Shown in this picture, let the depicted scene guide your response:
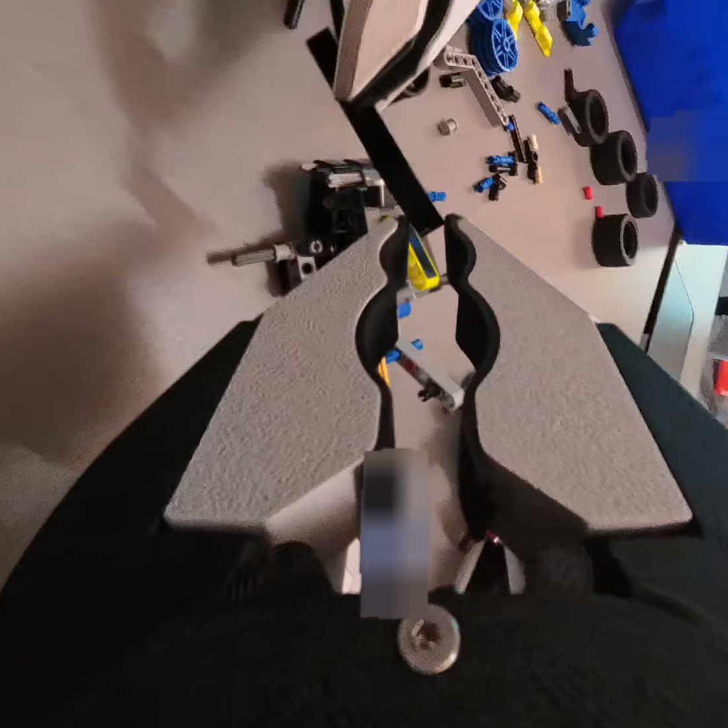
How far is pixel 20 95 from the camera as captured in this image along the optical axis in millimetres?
154

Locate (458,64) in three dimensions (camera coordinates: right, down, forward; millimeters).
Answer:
(53, -165, 263)

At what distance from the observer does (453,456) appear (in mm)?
300

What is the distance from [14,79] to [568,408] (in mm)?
174

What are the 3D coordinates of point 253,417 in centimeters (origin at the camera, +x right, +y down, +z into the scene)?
(-1.5, 0.7, 8.1)

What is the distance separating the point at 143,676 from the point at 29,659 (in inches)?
0.56

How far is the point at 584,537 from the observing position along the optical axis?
6.5 cm

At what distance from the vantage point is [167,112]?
18.0cm

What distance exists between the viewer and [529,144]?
1.053 ft

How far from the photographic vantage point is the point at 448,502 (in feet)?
0.986

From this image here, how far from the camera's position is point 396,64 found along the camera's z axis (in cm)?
13.3

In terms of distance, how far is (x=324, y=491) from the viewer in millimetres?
72

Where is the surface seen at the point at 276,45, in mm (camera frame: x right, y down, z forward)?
(-35, -131, 203)

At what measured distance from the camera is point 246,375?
8.8cm
